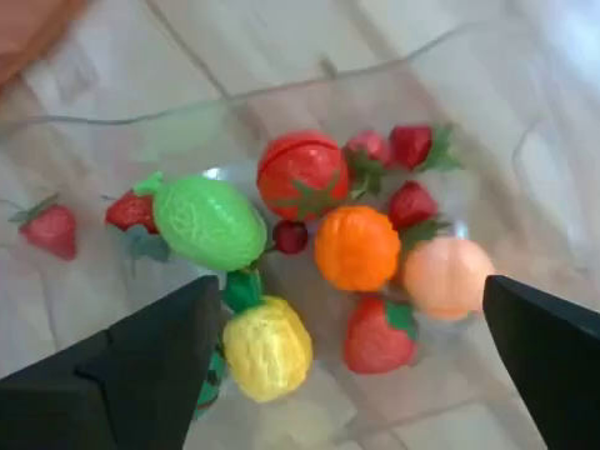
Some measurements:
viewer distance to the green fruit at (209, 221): 23.6 cm
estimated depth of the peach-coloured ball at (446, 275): 22.5 cm
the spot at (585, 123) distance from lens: 28.2 cm
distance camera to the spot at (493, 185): 27.9 cm
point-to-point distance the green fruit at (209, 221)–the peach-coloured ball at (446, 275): 13.8 cm
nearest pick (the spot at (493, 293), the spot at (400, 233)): the spot at (493, 293)
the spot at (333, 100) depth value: 28.6 cm
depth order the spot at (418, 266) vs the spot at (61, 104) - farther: the spot at (61, 104)
